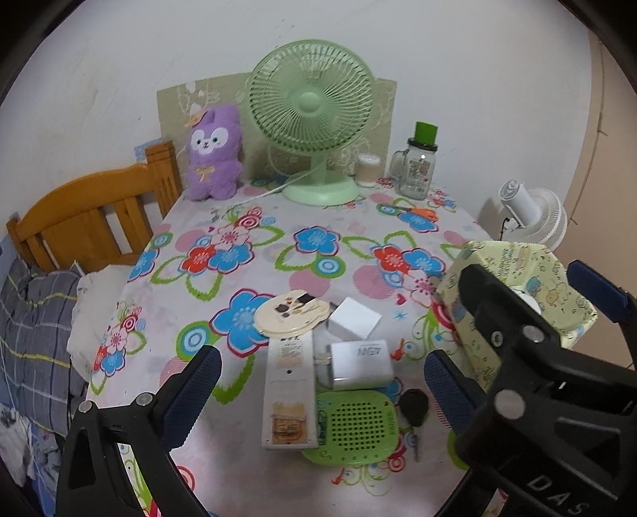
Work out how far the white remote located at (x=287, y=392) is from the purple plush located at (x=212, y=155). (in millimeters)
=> Around 470mm
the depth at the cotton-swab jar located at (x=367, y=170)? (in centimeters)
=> Around 53cm
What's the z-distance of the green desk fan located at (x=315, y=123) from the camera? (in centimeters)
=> Around 33cm
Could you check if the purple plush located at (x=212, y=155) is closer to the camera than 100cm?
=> Yes
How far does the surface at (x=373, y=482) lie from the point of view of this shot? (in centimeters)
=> Around 15cm
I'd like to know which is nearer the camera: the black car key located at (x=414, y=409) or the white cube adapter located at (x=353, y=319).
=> The black car key
